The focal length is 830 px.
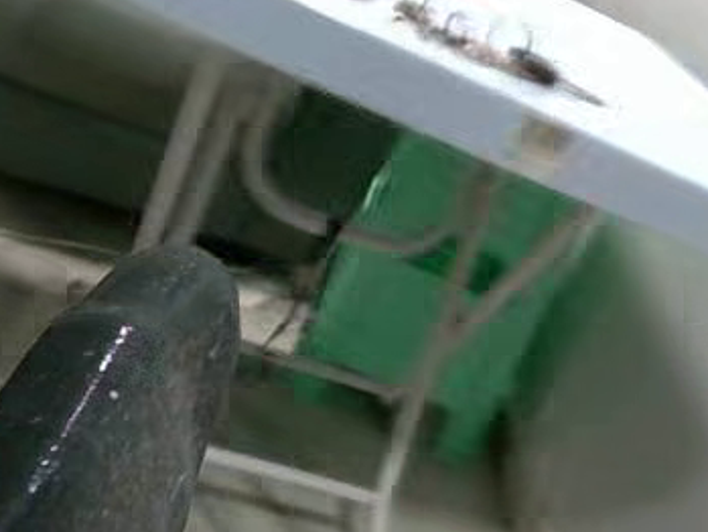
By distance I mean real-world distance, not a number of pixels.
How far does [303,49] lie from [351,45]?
1.12 inches

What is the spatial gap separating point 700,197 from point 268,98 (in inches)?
21.11

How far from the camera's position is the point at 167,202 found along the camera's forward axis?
90.2 centimetres

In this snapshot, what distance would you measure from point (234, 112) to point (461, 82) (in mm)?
487

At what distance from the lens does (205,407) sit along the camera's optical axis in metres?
0.094

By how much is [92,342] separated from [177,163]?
80.8 cm

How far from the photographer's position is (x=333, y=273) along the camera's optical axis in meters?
1.280

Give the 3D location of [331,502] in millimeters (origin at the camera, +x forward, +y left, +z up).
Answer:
(1164, 28, -325)

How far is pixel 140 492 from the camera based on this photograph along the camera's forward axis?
75mm

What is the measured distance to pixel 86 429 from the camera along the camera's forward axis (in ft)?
0.216

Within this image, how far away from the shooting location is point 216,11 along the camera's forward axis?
1.528ft

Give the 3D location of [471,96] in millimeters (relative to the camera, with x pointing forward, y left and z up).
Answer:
(493, -72, 102)

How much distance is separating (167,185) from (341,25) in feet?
1.499

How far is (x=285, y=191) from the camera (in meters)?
0.979

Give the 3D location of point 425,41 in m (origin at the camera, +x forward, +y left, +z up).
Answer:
(0.521, -0.046, 0.143)

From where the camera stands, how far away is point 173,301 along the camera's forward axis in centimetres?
8.6

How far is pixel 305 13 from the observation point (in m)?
0.473
